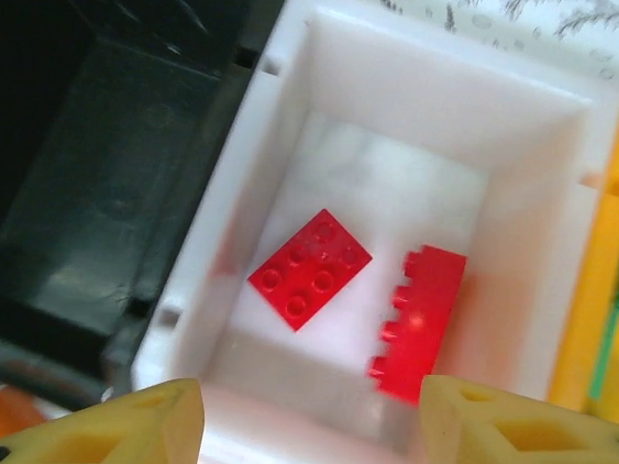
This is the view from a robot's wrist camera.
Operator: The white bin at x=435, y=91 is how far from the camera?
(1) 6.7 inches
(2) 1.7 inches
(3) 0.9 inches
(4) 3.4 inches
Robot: (1)
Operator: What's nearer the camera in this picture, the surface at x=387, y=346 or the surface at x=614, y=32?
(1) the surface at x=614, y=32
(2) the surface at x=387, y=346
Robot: (2)
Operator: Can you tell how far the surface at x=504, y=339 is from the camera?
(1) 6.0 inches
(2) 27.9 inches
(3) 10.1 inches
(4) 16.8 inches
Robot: (1)
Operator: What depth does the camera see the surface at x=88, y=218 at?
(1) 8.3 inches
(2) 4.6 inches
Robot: (1)
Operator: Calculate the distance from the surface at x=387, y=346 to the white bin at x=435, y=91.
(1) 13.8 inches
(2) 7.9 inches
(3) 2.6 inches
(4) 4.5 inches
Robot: (4)
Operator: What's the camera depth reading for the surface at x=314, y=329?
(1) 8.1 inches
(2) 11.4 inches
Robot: (1)
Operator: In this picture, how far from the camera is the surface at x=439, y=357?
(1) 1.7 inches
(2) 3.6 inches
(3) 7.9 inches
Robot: (3)
